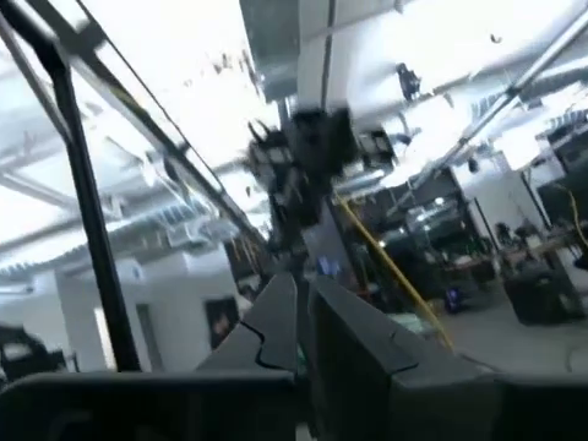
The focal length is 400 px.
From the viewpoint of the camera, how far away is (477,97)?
496.9 centimetres

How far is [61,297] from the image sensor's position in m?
4.969

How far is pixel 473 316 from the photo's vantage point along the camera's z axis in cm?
589.8

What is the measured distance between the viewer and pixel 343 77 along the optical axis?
3785 mm

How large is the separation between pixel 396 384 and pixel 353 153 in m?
0.429

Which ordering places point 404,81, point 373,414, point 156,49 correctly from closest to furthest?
point 373,414, point 156,49, point 404,81

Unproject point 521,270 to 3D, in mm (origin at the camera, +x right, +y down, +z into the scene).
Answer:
(2850, 629, 5274)

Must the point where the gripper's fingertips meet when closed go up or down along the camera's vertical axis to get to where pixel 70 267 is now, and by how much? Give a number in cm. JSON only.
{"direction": "down", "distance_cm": 62.1}

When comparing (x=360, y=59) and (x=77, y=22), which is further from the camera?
(x=360, y=59)

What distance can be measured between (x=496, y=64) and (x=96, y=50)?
427.6cm

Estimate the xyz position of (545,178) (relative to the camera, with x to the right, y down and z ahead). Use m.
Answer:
(3.161, -0.532, 5.309)

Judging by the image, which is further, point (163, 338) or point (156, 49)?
point (163, 338)

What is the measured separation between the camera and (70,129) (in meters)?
0.806

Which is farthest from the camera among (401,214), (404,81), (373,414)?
(401,214)

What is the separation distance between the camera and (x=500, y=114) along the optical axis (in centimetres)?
507.1

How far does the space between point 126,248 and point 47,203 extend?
1356mm

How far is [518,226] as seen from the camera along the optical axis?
5374mm

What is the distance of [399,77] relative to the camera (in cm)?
409.7

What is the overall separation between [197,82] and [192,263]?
3081mm

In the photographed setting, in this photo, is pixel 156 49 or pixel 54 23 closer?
pixel 54 23

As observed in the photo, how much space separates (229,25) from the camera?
2630mm

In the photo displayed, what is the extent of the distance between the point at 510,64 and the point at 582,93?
125.6 centimetres

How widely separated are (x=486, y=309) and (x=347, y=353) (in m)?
6.385

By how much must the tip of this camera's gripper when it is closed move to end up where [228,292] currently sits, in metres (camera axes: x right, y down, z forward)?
(-0.917, 0.976, 5.329)

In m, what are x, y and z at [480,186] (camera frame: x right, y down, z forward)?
(2.500, -0.452, 5.599)

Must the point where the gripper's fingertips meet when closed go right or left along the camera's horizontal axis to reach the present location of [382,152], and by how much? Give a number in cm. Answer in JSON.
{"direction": "right", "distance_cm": 11.3}

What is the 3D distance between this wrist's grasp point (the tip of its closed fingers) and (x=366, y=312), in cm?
3.1
